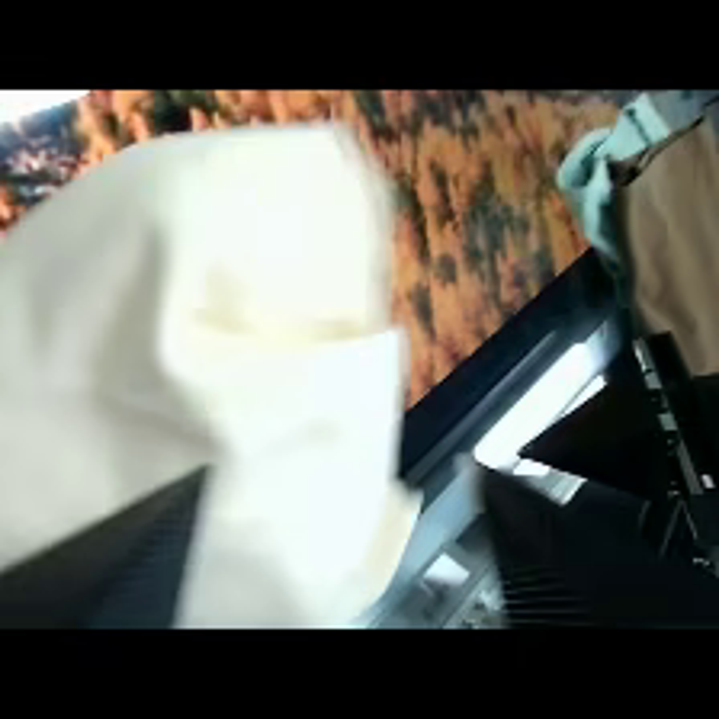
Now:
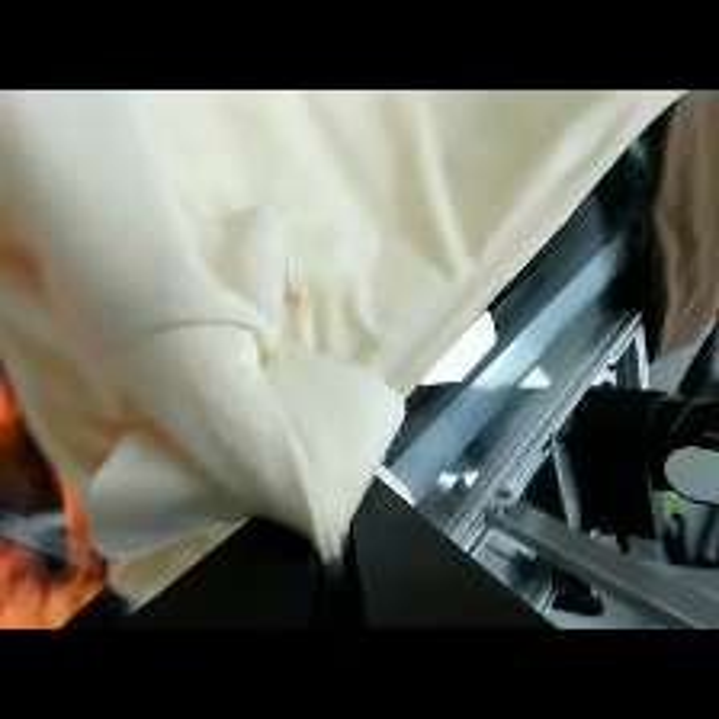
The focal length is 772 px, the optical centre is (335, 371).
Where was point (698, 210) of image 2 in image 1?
[697, 285]
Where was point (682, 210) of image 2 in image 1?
[678, 288]
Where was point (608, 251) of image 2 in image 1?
[599, 337]
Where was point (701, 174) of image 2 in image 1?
[696, 250]
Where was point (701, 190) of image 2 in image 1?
[698, 266]
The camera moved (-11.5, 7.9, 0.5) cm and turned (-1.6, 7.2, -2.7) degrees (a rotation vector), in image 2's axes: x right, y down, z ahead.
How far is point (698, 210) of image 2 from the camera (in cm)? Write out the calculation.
Match in image 1: (697, 285)
Lens distortion: small
Without the rotation = (697, 285) rotated by (1.6, -7.2, 2.7) degrees = (590, 282)
Disparity in x = 590 - 698 = -108 px
Pixels from centre = 590 - 335 = 255 px
Depth = (focal length * move right - pixels from centre * move ahead) / disparity = (772 * (-11.5) - 255 * 0.5) / (-108) = (-8878 - 127.5) / (-108) = -9005.5 / (-108) = 83.4 cm
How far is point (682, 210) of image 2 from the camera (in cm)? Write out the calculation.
Match in image 1: (678, 288)
Lens distortion: small
Without the rotation = (678, 288) rotated by (1.6, -7.2, 2.7) degrees = (572, 284)
Disparity in x = 572 - 682 = -110 px
Pixels from centre = 572 - 335 = 237 px
Depth = (focal length * move right - pixels from centre * move ahead) / disparity = (772 * (-11.5) - 237 * 0.5) / (-110) = (-8878 - 118.5) / (-110) = -8996.5 / (-110) = 81.8 cm
